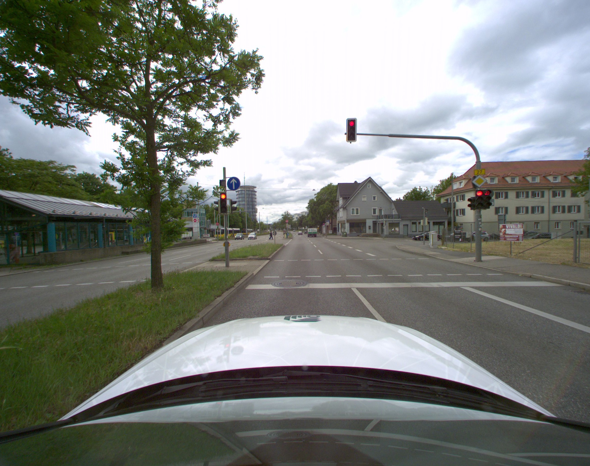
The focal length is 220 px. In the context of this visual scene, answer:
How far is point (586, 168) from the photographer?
1051 inches

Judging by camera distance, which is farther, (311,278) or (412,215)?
(412,215)

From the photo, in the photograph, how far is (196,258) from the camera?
1363 centimetres

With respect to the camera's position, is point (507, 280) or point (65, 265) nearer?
point (507, 280)

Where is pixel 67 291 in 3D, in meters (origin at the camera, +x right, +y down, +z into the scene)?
(-6.63, 1.69, 6.34)

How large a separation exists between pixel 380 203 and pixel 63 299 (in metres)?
46.3

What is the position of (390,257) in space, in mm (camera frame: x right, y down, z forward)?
(5057, 1429, 12177)

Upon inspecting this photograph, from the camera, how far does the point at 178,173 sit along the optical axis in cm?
486

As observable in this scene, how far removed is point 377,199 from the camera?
45242mm

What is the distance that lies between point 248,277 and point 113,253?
17.4m

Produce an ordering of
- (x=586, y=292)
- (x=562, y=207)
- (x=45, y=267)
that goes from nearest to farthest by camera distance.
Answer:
(x=586, y=292) < (x=45, y=267) < (x=562, y=207)

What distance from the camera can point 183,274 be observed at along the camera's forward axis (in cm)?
628

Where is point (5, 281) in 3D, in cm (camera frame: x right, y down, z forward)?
(-1184, 197, 890)

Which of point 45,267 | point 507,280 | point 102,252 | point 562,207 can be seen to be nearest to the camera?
point 507,280

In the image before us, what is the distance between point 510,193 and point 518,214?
4.27 m

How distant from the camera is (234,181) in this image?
9447 mm

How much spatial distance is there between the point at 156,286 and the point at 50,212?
1500 cm

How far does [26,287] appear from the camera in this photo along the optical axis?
7.30 m

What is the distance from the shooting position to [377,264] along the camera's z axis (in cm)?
995

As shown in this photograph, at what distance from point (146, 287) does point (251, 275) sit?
2.84 m

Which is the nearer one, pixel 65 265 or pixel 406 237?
pixel 65 265

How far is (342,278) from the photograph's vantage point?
23.2 feet

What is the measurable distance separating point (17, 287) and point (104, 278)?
7.88ft
